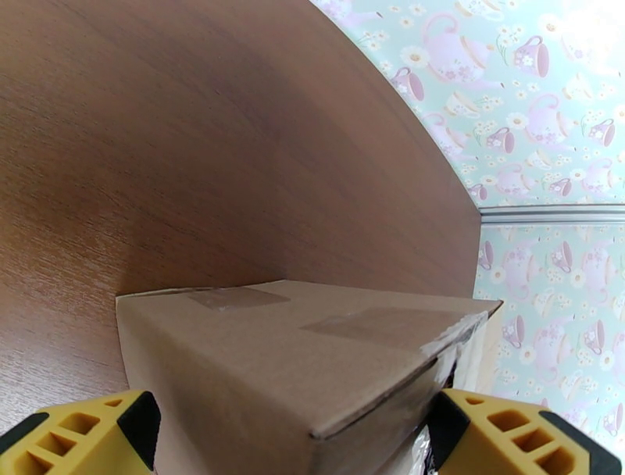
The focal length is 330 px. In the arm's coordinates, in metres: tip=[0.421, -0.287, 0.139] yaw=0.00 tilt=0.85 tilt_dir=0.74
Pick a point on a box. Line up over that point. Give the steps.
Box: pixel (285, 376)
Going straight down, the gripper lands at: (303, 408)
Offset right in the image ≈ -0.017 m
Offset up in the image ≈ 0.017 m
Image right, in the arm's axes = (cos(yaw), sin(yaw)) = (cos(0.00), sin(0.00)) = (1.000, 0.000)
Image up, in the arm's axes = (-sin(yaw), cos(yaw)) = (0.000, 1.000)
Move = offset right * image right + offset up * image up = -0.017 * (1.000, 0.000) + 0.017 * (0.000, 1.000) = (-0.017, 0.017) m
Goal = tip + move = (0.421, -0.287) + (-0.017, 0.017) = (0.404, -0.270) m
Distance to move = sqrt((-0.017)^2 + 0.017^2) = 0.024 m
Lined up before moving (within 0.02 m)? 0.024 >= 0.02, so no
